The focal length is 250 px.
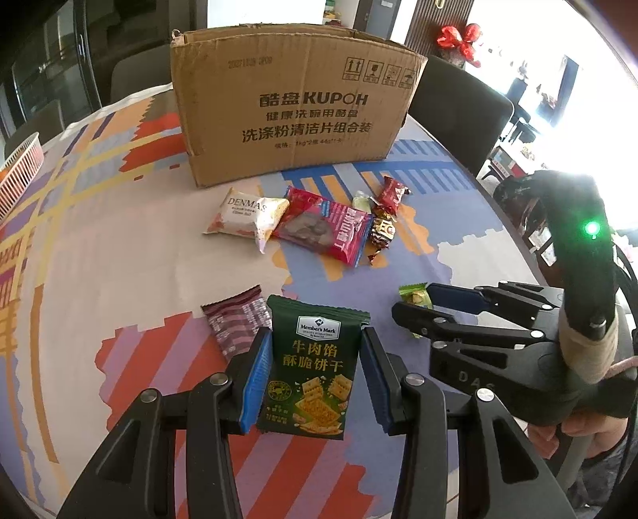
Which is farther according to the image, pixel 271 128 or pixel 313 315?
pixel 271 128

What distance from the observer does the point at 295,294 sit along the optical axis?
0.609 ft

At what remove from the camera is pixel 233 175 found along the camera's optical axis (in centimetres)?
22.4

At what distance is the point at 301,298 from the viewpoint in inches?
7.29

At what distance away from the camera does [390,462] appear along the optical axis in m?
0.13

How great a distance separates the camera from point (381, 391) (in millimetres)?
77

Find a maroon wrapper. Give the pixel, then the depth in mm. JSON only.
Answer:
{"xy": [235, 323], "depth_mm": 162}

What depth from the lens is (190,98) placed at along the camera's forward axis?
13.3 centimetres

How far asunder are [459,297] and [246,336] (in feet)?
0.53

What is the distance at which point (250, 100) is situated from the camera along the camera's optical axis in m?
0.16

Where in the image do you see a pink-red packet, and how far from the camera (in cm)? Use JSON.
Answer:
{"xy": [323, 228], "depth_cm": 20.1}

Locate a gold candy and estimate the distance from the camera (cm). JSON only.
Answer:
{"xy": [383, 230], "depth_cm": 20.6}

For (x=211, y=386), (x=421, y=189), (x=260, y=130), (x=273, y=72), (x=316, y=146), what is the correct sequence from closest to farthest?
(x=211, y=386), (x=273, y=72), (x=260, y=130), (x=316, y=146), (x=421, y=189)

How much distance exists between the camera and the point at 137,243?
0.19 metres

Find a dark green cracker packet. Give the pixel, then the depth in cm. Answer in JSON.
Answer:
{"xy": [311, 371], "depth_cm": 11.5}

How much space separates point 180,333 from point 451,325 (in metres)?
0.18

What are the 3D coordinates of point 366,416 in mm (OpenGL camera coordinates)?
(35, -102, -148)

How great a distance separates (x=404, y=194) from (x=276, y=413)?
25.2 centimetres

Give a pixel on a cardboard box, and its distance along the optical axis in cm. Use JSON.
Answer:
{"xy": [295, 108], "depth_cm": 18.0}

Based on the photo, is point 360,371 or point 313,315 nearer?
point 313,315

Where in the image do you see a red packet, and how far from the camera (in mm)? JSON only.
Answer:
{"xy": [393, 192], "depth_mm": 230}

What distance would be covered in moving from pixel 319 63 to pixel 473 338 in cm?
22.0

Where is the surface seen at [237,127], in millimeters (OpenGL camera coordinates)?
(-68, 123, -177)
